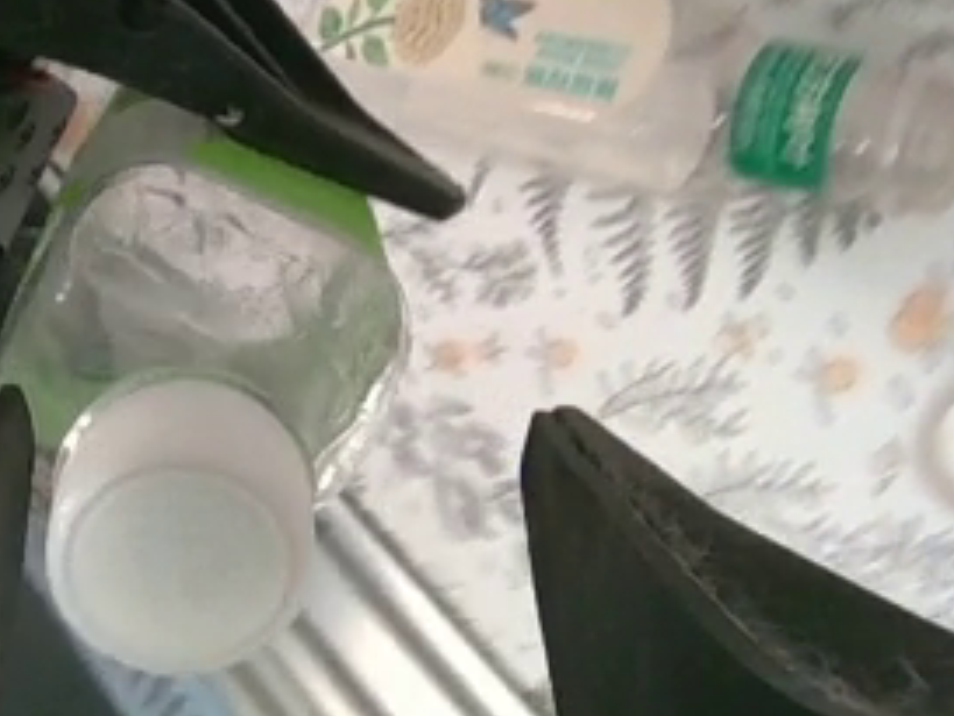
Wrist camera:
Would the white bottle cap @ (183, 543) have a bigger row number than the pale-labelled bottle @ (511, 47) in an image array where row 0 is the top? yes
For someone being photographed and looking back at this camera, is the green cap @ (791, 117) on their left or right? left
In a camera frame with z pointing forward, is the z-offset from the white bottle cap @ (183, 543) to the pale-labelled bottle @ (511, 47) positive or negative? positive
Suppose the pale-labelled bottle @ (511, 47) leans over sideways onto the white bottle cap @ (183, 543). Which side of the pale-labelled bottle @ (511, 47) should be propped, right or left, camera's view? left
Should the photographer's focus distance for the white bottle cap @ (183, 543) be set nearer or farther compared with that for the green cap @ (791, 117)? nearer
